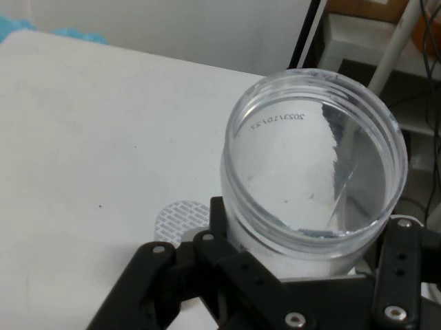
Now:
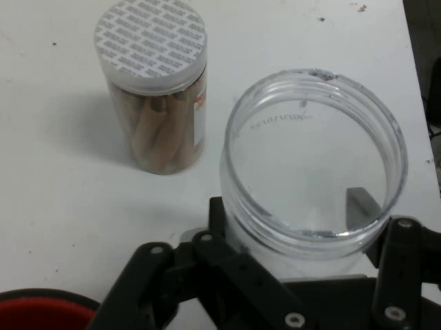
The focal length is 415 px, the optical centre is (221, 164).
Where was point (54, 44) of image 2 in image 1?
[99, 206]
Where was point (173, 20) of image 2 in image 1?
[200, 218]
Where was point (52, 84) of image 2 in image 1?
[97, 236]
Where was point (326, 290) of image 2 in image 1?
on the gripper
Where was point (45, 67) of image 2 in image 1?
[93, 223]
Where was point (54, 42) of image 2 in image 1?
[100, 204]
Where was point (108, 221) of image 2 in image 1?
out of view
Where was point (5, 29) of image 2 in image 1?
[64, 192]
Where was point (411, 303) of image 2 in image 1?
on the gripper
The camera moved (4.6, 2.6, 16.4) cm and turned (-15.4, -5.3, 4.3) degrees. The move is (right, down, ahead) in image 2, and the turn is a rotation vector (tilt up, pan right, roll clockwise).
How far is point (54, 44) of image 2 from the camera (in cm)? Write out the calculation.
In image 1: (99, 206)
Lens distortion: small
With the camera's turn undone = (99, 206) rotated by (15.4, 5.3, -4.3) degrees = (138, 102)
Shift in x = 138 - 54 = 84 px
Pixels from centre = 138 - 221 = -83 px
Depth = (focal length × move right - pixels from centre × move ahead) / shift = (415 × 4.6 - (-83) × 16.4) / 84 = (1909 - (-1361.2)) / 84 = 3270.2 / 84 = 38.9 cm
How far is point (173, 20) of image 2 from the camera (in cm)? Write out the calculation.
In image 1: (200, 218)
Lens distortion: small
With the camera's turn undone = (200, 218) rotated by (15.4, 5.3, -4.3) degrees = (239, 106)
Shift in y = 106 - 20 = 86 px
Pixels from centre = 106 - 164 = -58 px
Depth = (focal length × move down - pixels from centre × move ahead) / shift = (415 × 2.6 - (-58) × 16.4) / 86 = (1079 - (-951.2)) / 86 = 2030.2 / 86 = 23.6 cm
